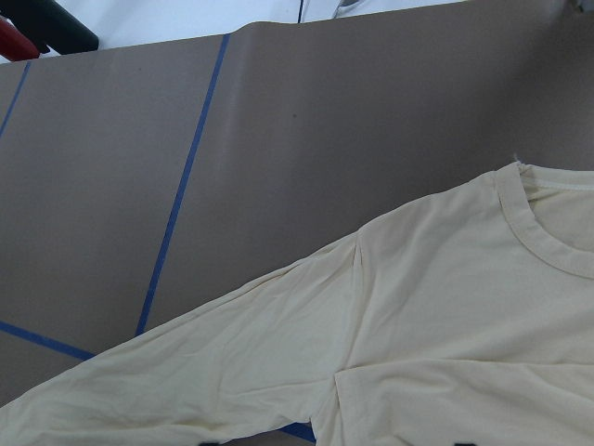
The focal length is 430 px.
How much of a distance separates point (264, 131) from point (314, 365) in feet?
0.79

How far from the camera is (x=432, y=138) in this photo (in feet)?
1.23

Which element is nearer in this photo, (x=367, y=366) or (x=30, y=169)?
(x=367, y=366)

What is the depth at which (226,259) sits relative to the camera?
1.386 feet

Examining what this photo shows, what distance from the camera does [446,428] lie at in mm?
299

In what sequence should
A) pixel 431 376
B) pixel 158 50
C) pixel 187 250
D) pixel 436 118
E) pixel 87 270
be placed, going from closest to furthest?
1. pixel 431 376
2. pixel 436 118
3. pixel 187 250
4. pixel 87 270
5. pixel 158 50

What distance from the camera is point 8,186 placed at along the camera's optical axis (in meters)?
0.62

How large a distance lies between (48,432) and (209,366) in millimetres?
202

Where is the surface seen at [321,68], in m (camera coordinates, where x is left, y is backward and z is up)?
(-0.025, -0.449, 0.160)

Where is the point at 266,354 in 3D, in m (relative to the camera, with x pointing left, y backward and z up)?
(0.027, -0.374, -0.116)

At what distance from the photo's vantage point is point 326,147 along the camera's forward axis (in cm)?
41.6

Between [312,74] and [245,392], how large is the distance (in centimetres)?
31.8

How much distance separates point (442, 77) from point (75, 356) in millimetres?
469

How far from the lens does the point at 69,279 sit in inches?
19.86

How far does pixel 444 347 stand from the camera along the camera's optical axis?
31.8 centimetres

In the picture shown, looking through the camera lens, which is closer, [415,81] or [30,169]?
[415,81]

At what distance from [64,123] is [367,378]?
21.27 inches

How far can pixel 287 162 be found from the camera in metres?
0.43

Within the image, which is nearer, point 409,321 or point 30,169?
point 409,321

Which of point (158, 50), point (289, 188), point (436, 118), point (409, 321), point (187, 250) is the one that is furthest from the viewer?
point (158, 50)

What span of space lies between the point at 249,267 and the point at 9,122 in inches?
20.50

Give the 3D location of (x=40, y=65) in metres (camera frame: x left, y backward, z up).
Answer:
(0.412, -0.684, 0.250)

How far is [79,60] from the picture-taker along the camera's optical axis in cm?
64.1
